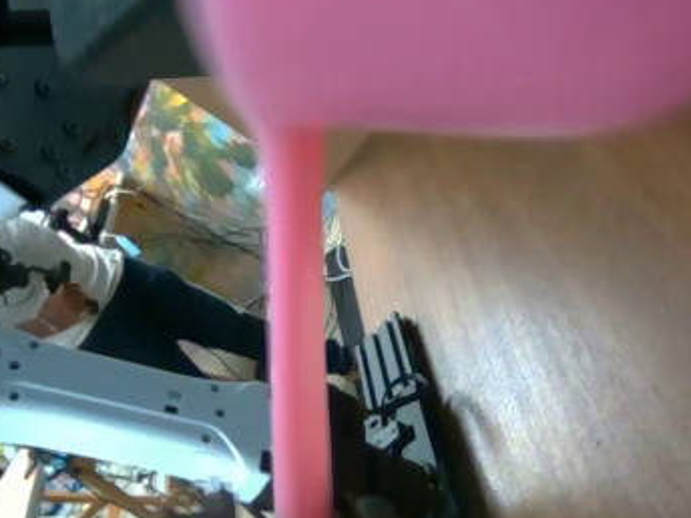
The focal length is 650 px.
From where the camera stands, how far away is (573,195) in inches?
21.45

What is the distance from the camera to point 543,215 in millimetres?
562

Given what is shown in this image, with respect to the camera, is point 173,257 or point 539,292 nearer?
point 539,292

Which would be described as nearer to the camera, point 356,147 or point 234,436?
point 234,436

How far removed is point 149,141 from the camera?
8.163 feet

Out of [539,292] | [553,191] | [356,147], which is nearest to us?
[539,292]

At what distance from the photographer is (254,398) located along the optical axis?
0.403m

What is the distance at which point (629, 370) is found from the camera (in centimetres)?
42.9

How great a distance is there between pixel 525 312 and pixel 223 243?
2156 millimetres

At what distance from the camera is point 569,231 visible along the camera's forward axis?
53.0 cm

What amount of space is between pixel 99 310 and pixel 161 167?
111.9 centimetres

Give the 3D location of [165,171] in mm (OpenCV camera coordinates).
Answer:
(-709, -342, 2541)

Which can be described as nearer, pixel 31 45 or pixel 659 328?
pixel 31 45

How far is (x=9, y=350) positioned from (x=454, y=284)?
0.390m

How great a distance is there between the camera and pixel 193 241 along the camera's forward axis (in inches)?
99.30

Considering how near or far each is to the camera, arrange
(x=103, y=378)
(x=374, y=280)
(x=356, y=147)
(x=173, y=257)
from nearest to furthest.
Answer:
1. (x=103, y=378)
2. (x=374, y=280)
3. (x=356, y=147)
4. (x=173, y=257)

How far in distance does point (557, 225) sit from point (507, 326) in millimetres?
92

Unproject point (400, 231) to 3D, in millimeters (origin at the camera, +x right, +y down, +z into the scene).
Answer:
(60, -29, 730)

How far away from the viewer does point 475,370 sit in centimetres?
53.9

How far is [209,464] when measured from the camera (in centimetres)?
37.6

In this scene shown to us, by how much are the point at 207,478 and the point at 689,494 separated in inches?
10.75

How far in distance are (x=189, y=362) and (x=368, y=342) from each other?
1.002 meters

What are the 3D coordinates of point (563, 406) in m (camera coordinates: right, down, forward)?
(0.150, 0.102, 0.456)
